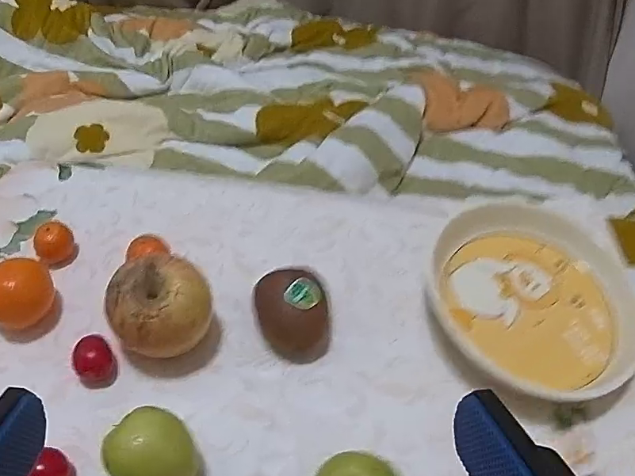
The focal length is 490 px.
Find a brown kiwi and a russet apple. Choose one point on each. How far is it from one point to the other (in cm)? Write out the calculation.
Brown kiwi: at (292, 313), depth: about 31.9 cm
Russet apple: at (157, 307), depth: about 30.6 cm
Difference across the image: about 8.7 cm
Depth difference = 31.9 - 30.6 = 1.3 cm
Distance = sqrt(difference across the image^2 + depth difference^2) = sqrt(8.7^2 + 1.3^2) = 8.8 cm
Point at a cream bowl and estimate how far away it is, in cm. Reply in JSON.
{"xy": [627, 303], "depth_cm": 31.5}
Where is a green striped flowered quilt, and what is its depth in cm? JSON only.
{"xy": [246, 89], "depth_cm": 92.8}
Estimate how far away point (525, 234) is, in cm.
39.4
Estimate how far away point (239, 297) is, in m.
0.378
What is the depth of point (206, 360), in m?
0.340
